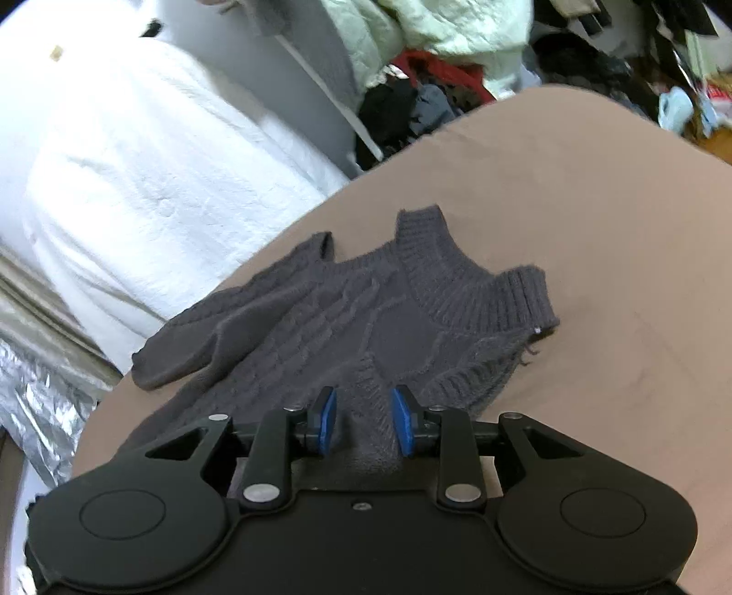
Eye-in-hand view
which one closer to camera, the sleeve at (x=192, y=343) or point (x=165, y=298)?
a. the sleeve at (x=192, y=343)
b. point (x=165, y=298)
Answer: a
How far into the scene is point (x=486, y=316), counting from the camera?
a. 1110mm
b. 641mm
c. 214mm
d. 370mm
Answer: c
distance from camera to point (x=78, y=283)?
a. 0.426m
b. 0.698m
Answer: b
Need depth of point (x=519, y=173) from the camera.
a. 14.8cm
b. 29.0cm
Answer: b
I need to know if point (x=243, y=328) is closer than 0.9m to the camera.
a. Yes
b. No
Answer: a
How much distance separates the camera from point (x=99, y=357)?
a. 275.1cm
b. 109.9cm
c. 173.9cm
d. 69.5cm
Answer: b
